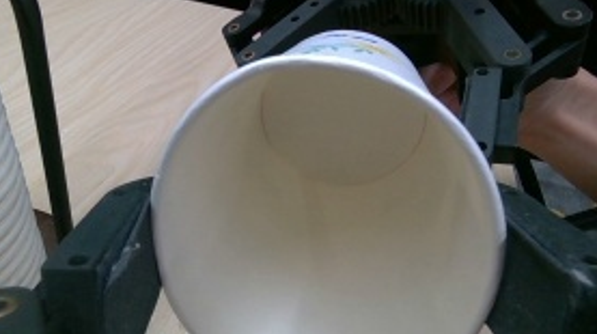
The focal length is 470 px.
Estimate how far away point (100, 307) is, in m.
0.067
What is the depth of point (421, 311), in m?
0.090
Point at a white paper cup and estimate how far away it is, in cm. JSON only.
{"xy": [328, 214], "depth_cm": 13.8}
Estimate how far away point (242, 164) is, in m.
0.123
